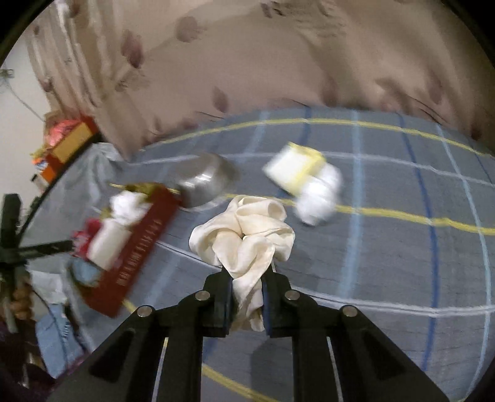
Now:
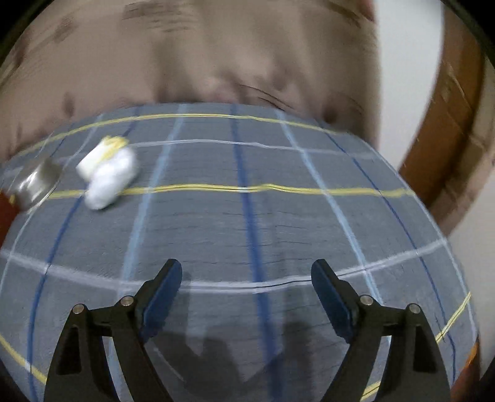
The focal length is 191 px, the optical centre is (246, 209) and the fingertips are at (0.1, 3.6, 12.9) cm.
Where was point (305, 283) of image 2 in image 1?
[460, 313]
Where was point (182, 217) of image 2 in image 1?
[388, 244]
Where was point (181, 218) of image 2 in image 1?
[388, 246]
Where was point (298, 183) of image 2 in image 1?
[464, 218]
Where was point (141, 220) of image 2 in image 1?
[354, 242]
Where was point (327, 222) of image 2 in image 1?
[479, 262]
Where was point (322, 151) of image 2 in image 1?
[476, 181]
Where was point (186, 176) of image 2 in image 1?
[384, 200]
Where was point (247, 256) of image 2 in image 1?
[431, 286]
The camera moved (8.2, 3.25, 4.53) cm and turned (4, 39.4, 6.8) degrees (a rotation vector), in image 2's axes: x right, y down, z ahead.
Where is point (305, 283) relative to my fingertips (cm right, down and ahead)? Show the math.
In image 1: (460, 313)
Lens distortion: too large to triangulate
Estimated depth ≈ 13.6 cm
Right of the camera ≈ 4.6 cm
Down from the camera ≈ 5.7 cm
Offset = (right, down, depth) − fingertips = (4.6, 5.7, 13.6) − (0.1, 3.6, 12.9) = (4.5, 2.1, 0.7) cm
Between the fingers? no
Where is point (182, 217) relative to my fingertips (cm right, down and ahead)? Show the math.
In image 1: (388, 244)
Lens distortion: too large to triangulate
Estimated depth ≈ 17.1 cm
Right of the camera ≈ -6.0 cm
Down from the camera ≈ 0.7 cm
Offset = (right, down, depth) − fingertips = (-6.0, 0.7, 17.1) − (0.1, 3.6, 12.9) = (-6.1, -2.9, 4.2) cm
Between the fingers? no
